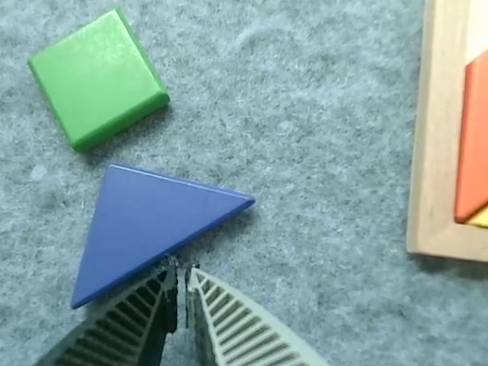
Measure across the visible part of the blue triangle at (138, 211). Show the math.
Physical size ≈ 3.3 cm
Opposite edges: (111, 164), (164, 255)
Size in pixels = sqrt((164 - 111)^2 + (255 - 164)^2) = 105 px
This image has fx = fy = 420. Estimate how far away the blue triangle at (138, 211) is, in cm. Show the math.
Distance from the camera = focal length * physical size / size in pixels = 420 * 3.3 / 105 = 13.2 cm
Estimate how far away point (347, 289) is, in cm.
12.9
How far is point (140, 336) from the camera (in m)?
0.099
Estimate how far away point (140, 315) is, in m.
0.103
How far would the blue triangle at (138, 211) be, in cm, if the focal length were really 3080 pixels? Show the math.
Distance from the camera = focal length * physical size / size in pixels = 3080 * 3.3 / 105 = 96.8 cm
